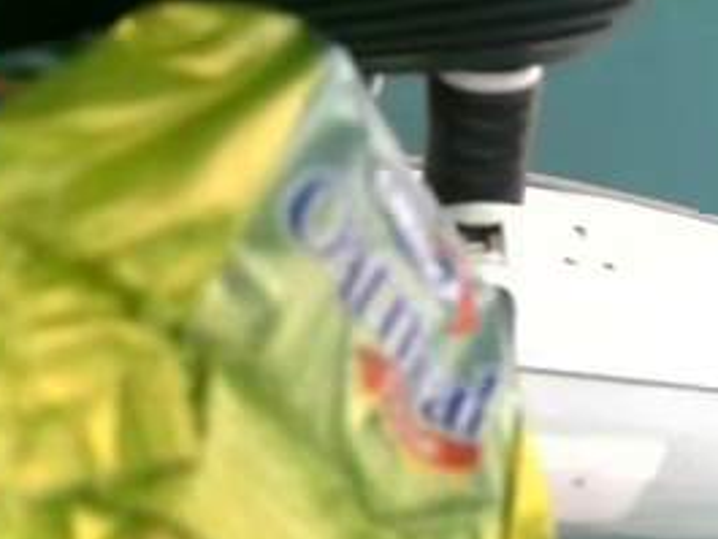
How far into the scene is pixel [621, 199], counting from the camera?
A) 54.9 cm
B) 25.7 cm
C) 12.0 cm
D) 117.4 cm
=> A)
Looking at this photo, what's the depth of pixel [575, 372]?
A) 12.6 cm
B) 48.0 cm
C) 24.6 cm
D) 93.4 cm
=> B)
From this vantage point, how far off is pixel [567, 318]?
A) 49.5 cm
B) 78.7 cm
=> A)
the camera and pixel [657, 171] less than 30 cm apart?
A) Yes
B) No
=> B)
